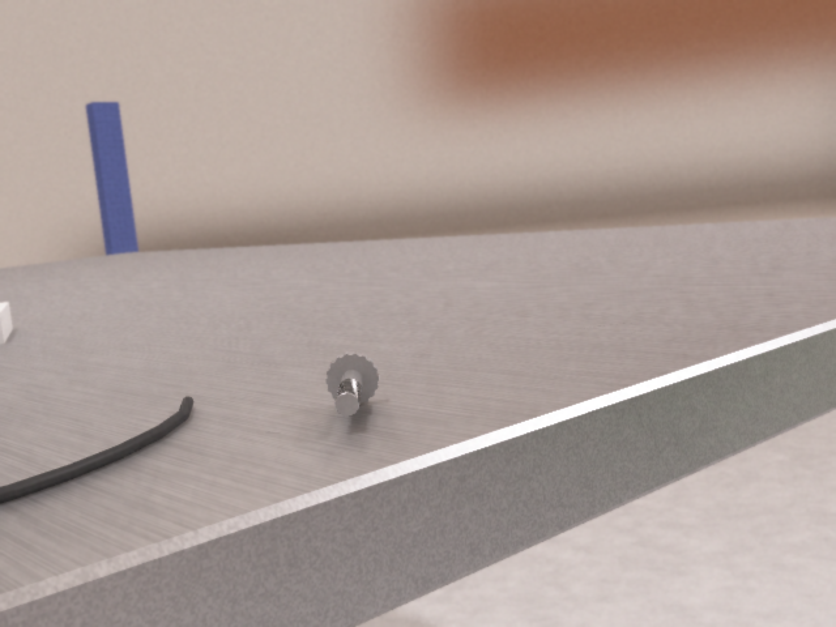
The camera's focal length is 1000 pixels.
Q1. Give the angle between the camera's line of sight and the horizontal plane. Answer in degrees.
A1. 7°

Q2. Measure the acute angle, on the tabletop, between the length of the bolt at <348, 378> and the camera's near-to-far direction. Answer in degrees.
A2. 1°

